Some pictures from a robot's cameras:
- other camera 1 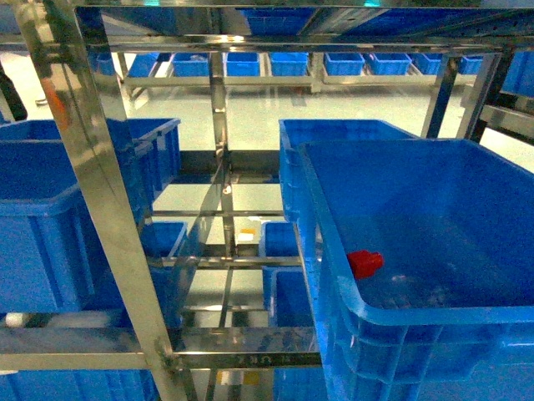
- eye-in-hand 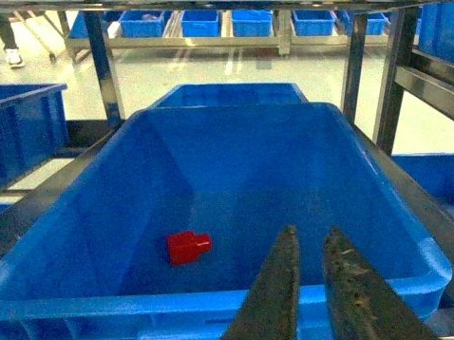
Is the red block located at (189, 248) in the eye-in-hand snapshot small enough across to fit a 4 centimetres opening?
no

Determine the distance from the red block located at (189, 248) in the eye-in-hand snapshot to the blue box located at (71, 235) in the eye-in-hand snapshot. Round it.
Approximately 18 centimetres.

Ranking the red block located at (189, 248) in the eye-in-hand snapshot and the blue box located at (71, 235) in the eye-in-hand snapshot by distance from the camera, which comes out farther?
My answer is the red block.

